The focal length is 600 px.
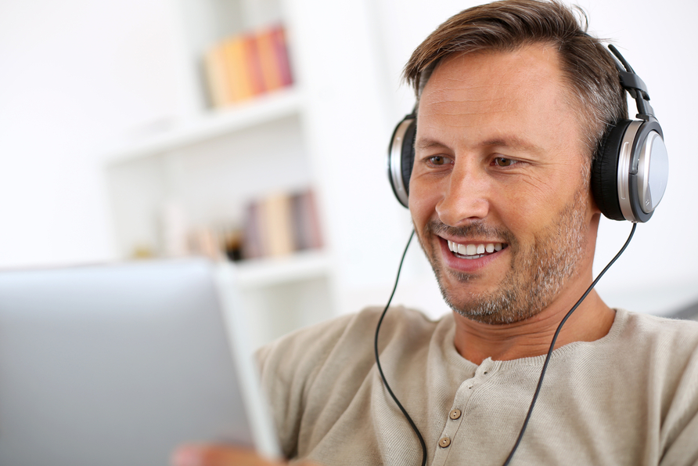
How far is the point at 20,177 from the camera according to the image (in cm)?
310

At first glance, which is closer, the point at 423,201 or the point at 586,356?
the point at 586,356

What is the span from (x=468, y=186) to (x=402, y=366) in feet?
1.06

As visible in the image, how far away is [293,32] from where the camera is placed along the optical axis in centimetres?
207

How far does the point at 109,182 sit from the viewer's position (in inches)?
98.0

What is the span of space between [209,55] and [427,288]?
123 centimetres

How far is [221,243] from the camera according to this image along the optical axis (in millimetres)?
2442

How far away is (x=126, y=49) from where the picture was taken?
9.45 ft

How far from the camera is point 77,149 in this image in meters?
3.06

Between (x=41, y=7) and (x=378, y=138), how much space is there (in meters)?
2.13

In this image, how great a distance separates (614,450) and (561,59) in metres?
0.56

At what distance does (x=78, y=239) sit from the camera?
3.09m

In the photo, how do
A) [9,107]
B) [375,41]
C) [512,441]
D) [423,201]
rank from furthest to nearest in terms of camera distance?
[9,107] > [375,41] > [423,201] > [512,441]

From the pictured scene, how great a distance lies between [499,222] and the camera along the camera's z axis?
35.6 inches

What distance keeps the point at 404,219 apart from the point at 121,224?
1261mm

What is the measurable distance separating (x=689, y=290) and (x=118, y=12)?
8.83 feet

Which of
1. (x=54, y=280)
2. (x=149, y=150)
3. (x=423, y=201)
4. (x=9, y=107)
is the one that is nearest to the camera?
(x=54, y=280)

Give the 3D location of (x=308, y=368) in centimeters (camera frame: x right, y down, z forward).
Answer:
(-7, 24, 107)

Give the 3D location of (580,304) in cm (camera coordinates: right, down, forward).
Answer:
(35, 11, 91)

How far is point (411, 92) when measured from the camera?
3.89ft

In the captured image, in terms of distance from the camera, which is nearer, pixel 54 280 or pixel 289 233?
pixel 54 280

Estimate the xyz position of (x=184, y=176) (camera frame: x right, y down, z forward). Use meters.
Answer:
(-0.74, -0.25, 2.68)

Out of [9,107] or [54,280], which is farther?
[9,107]
